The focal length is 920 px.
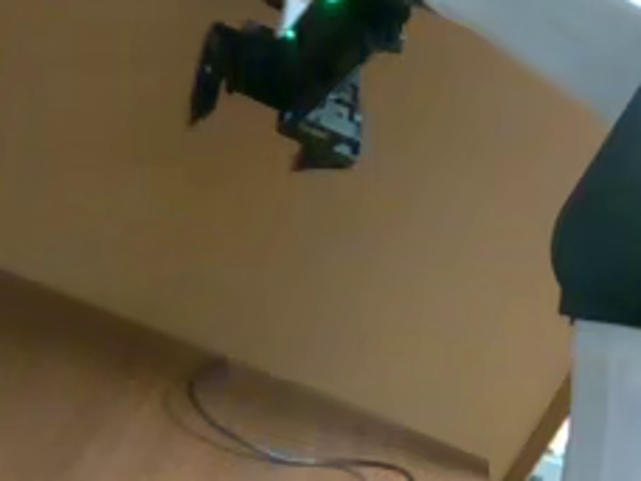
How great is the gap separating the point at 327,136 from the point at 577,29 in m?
0.265

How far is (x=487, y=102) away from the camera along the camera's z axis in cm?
88.8

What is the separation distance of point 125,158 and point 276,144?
163 millimetres

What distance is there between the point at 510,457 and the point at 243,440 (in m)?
0.314

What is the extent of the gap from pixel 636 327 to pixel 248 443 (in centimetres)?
51.6

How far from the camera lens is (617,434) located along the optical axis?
0.438m

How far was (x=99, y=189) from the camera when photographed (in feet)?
3.198

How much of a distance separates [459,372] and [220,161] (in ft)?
1.099

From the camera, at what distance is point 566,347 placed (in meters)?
0.954

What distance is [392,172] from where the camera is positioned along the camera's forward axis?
3.030ft

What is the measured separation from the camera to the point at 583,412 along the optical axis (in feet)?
1.484

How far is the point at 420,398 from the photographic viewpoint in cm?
99.7

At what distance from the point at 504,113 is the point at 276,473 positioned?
396mm

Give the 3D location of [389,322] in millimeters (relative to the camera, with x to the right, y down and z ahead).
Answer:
(70, 88, 973)

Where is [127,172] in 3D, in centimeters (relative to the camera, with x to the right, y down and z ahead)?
(-20.5, -7.0, 96.4)

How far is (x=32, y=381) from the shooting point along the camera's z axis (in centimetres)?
83.4

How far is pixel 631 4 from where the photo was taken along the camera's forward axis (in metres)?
0.463

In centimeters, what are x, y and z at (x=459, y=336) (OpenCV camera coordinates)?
(14.3, 10.2, 96.7)
